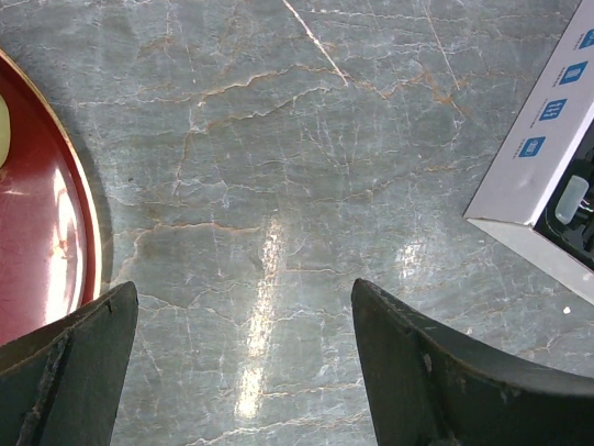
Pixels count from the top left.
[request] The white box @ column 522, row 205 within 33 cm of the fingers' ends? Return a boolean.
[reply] true
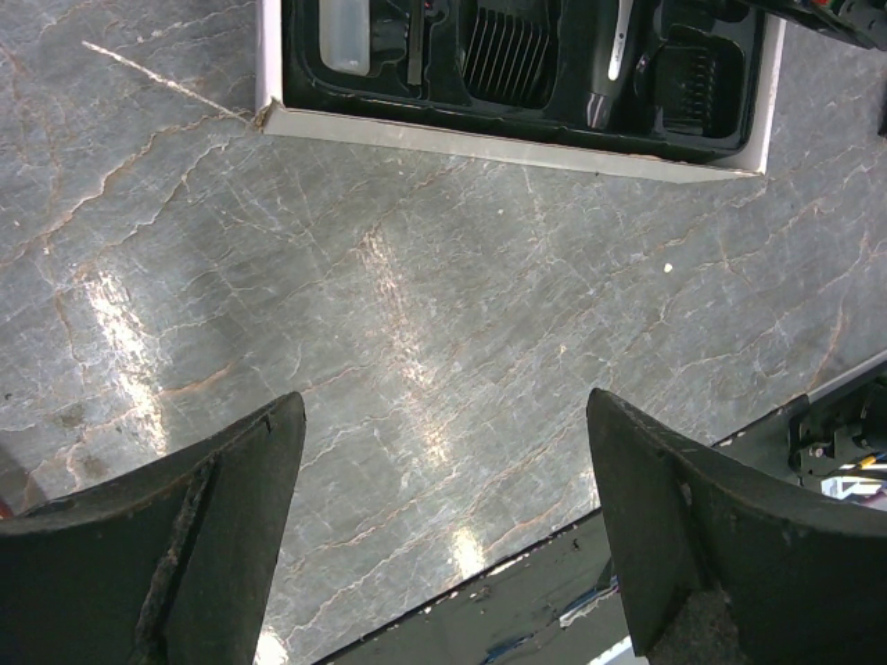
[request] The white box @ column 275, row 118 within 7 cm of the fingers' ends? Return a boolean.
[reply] false
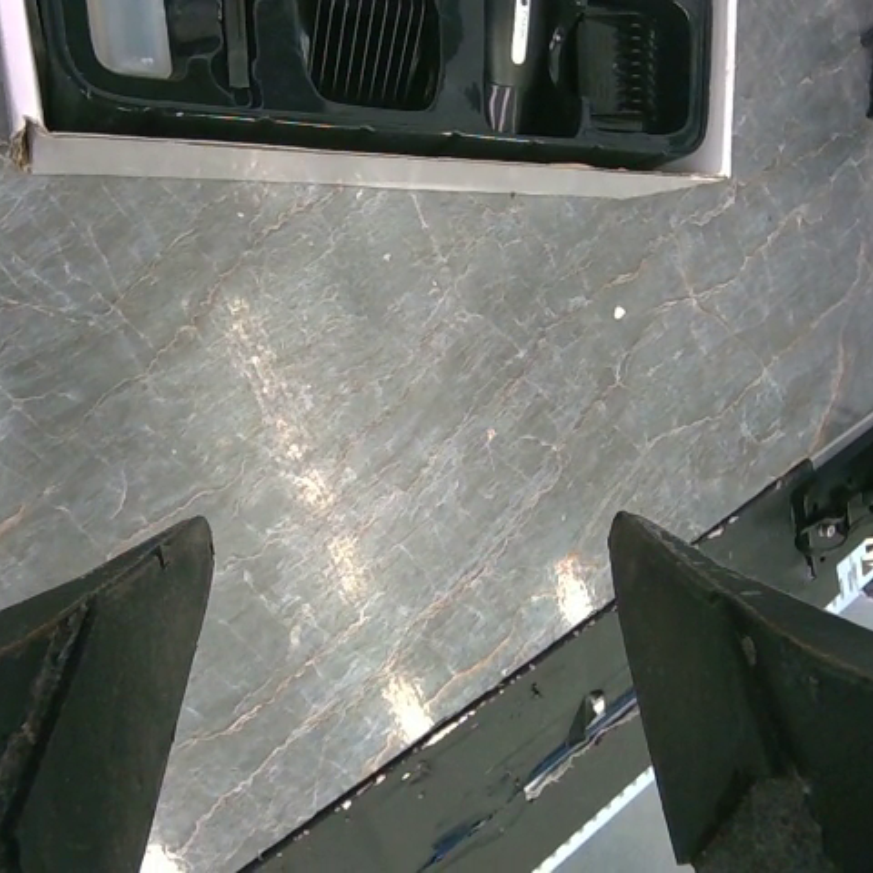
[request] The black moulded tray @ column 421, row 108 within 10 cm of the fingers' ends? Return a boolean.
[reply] false
